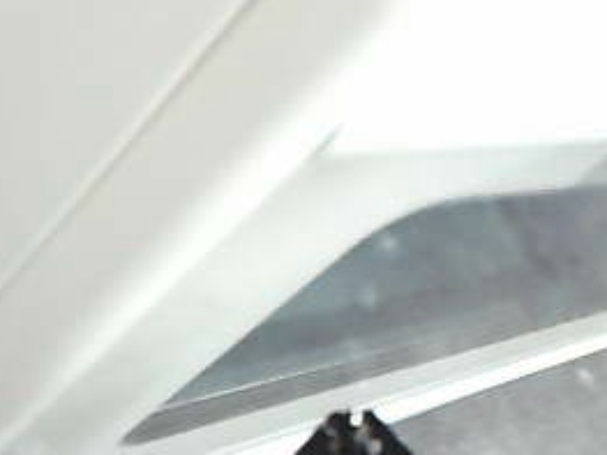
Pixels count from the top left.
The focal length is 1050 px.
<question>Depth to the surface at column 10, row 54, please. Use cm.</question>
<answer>13.0 cm.</answer>
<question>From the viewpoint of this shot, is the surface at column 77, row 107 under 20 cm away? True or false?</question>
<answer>True</answer>
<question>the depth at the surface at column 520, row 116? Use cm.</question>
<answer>It's about 13.1 cm away.</answer>
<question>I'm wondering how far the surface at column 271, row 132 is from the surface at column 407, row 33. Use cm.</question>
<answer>approx 1.7 cm</answer>
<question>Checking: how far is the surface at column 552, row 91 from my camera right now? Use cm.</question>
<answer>Estimated at 12.9 cm.</answer>
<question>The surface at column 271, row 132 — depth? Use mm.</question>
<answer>Estimated at 105 mm.</answer>
